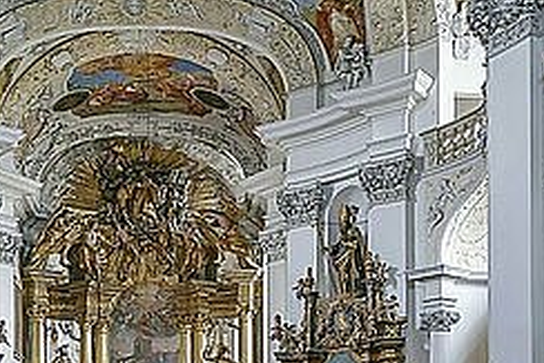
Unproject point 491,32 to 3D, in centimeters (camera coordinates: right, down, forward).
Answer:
(203, -139, 1840)

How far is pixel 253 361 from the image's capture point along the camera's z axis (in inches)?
1524

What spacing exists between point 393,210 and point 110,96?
12.8 m

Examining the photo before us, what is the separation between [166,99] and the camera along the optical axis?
38.4m

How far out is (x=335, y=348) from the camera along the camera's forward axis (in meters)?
27.5

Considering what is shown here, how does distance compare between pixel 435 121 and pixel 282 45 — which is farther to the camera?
pixel 282 45

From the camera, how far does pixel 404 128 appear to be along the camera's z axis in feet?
86.2

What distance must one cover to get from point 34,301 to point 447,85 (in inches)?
615

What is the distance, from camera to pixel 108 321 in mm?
39980

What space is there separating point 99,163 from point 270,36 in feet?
34.5

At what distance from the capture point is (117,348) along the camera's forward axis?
1594 inches

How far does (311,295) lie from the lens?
94.3 feet

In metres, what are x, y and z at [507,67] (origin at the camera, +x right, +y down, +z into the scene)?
(2.14, -1.04, 18.11)

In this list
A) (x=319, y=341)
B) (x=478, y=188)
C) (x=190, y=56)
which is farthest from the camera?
(x=190, y=56)

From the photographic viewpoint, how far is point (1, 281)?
105 feet

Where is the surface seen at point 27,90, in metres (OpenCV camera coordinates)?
(-4.25, -1.59, 34.12)

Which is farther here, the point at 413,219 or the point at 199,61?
the point at 199,61

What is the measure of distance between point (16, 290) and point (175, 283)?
4.95 meters

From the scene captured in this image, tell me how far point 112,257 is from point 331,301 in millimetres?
12983

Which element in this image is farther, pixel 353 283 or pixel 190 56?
pixel 190 56

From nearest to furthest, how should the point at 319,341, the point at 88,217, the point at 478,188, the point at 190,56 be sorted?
1. the point at 478,188
2. the point at 319,341
3. the point at 190,56
4. the point at 88,217

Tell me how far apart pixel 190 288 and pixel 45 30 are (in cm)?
1085

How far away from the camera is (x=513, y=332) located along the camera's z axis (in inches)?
696
